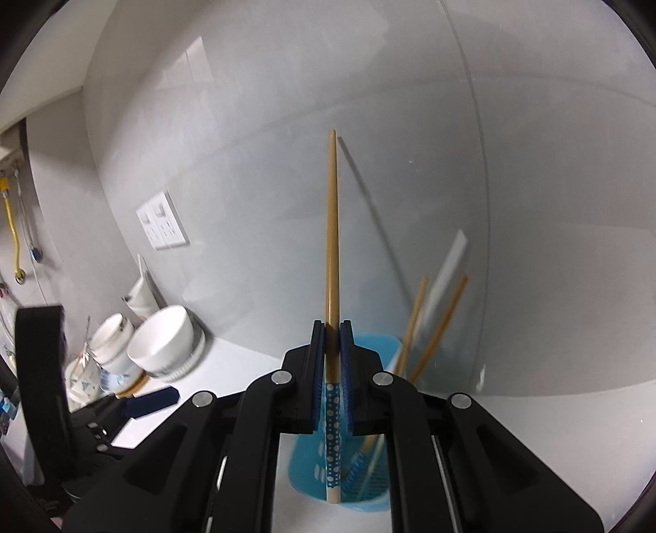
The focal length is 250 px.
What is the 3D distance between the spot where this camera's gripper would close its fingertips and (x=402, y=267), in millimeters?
99

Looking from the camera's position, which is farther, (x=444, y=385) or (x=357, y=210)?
(x=444, y=385)

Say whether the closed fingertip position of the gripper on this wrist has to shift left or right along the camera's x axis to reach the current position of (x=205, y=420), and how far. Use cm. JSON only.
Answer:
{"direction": "left", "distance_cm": 3.7}

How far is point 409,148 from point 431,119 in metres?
0.026

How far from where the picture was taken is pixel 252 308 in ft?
1.148

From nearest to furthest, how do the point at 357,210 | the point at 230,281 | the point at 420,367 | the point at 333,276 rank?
the point at 333,276, the point at 420,367, the point at 357,210, the point at 230,281

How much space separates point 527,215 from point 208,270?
0.393 meters

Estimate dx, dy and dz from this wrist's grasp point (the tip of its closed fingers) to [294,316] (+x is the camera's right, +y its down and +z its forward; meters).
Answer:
(-0.052, 0.026, 0.182)

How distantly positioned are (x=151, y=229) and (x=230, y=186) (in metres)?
0.269

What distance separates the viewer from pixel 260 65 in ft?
0.489

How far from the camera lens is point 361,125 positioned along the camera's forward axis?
6.03 inches

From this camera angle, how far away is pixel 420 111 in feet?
0.430

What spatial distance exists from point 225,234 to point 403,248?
0.209m

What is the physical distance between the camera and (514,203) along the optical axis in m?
0.134

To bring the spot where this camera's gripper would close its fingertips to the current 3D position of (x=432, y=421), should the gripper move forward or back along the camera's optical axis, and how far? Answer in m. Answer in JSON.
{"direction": "back", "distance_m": 0.068}

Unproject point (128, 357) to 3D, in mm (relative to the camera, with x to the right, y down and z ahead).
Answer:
(-485, 213, 414)

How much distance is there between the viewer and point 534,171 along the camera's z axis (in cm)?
11.5

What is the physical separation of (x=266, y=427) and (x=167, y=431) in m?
0.029

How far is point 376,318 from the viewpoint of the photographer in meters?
0.250

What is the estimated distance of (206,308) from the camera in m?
0.442

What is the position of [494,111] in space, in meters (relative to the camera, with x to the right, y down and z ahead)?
(0.097, -0.094, 0.108)

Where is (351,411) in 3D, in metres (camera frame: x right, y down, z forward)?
(0.005, 0.043, 0.066)

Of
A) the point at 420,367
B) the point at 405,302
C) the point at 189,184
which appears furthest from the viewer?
the point at 189,184

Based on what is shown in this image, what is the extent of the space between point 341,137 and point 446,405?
171 millimetres

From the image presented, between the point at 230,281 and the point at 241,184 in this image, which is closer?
the point at 241,184

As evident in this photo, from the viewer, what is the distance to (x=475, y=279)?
17.7 centimetres

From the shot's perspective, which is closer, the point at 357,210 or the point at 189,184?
the point at 357,210
